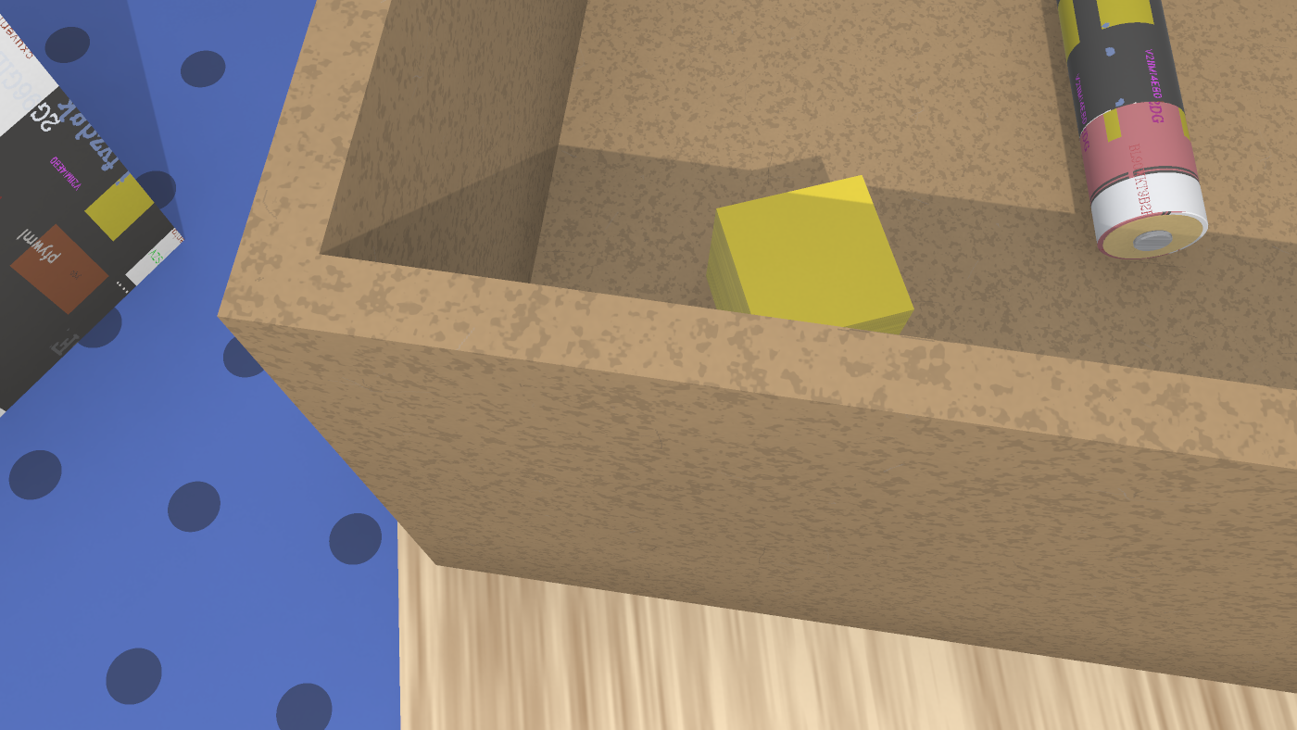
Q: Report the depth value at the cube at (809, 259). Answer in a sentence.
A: Measured from the camera, the cube at (809, 259) is 0.200 meters away.
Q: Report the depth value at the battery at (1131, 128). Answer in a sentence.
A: Measured from the camera, the battery at (1131, 128) is 0.222 meters away.
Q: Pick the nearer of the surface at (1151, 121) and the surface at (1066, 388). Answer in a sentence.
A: From the camera's viewpoint, the closer of the surface at (1151, 121) and the surface at (1066, 388) is the surface at (1066, 388).
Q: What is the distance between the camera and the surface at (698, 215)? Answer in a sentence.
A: Along the camera's viewing axis, the surface at (698, 215) is 0.235 meters out.
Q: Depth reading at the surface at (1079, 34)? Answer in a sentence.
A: The surface at (1079, 34) sits 0.237 meters from the camera.
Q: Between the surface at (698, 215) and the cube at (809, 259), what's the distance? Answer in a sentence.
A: The estimated distance from the cube at (809, 259) to the surface at (698, 215) is 0.042 meters.
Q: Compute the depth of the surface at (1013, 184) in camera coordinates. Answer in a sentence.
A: The photo places the surface at (1013, 184) at a depth of 0.240 meters.
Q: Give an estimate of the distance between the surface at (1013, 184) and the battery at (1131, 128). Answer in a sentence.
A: The distance from the surface at (1013, 184) to the battery at (1131, 128) is 0.027 meters.
